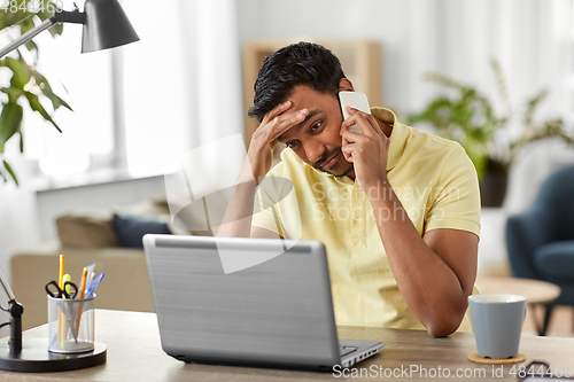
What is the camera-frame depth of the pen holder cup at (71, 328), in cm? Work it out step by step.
Edges: (69, 298), (69, 353)
True span across the line of sight ~ 9.4 cm
Apparent span = 353 - 298 = 55 px
Focal length ~ 1690 px
Distance from the camera = focal length * true span / apparent span = 1690 * 9.4 / 55 = 288.8 cm
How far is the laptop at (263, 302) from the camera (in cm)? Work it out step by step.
Edges: (159, 333), (384, 344)
True span across the line of sight ~ 36.7 cm
Apparent span = sqrt((384 - 159)**2 + (344 - 333)**2) = 225 px
Distance from the camera = focal length * true span / apparent span = 1690 * 36.7 / 225 = 275.7 cm
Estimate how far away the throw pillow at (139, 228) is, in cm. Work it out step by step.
Edges: (113, 227), (172, 233)
True span across the line of sight ~ 20.0 cm
Apparent span = sqrt((172 - 113)**2 + (233 - 227)**2) = 59 px
Distance from the camera = focal length * true span / apparent span = 1690 * 20.0 / 59 = 572.9 cm
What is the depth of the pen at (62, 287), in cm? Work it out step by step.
Edges: (63, 254), (61, 338)
True span across the line of sight ~ 14.6 cm
Apparent span = sqrt((63 - 61)**2 + (338 - 254)**2) = 84 px
Distance from the camera = focal length * true span / apparent span = 1690 * 14.6 / 84 = 293.7 cm
